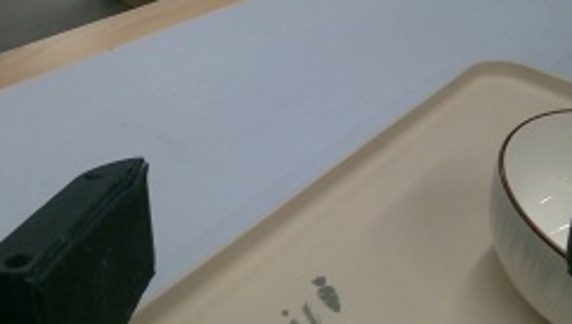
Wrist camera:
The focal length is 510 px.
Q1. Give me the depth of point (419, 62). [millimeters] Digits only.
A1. 398

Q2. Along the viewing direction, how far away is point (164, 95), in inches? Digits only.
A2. 14.0

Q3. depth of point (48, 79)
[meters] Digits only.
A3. 0.367

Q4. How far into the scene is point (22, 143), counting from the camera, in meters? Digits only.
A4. 0.312

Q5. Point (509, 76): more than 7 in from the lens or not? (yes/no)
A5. yes

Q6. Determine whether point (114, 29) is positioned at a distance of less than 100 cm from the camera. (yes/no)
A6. yes

